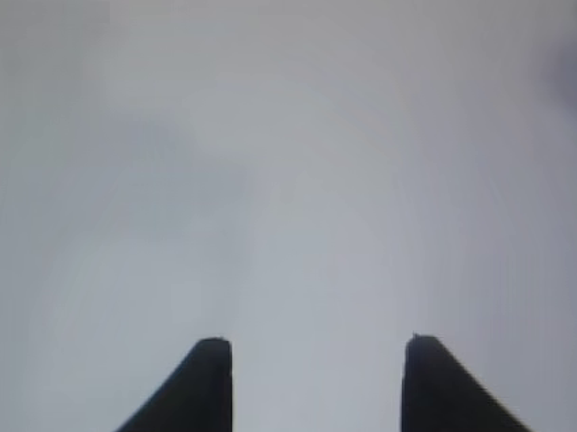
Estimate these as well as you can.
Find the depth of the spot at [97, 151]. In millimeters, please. 403 mm
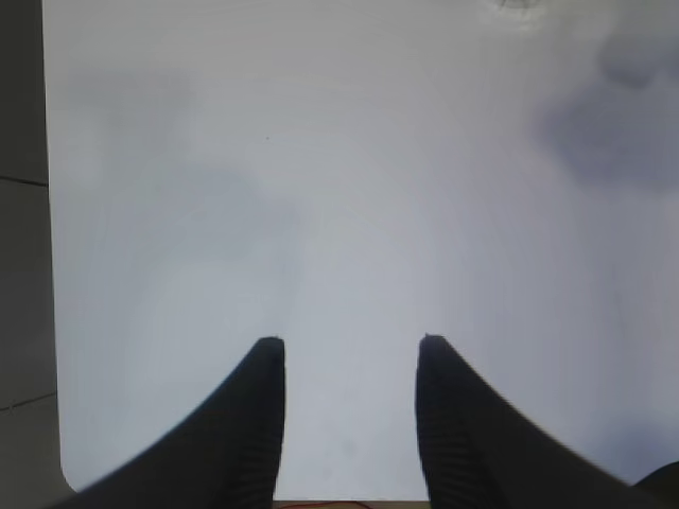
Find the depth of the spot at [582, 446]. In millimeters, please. 325 mm
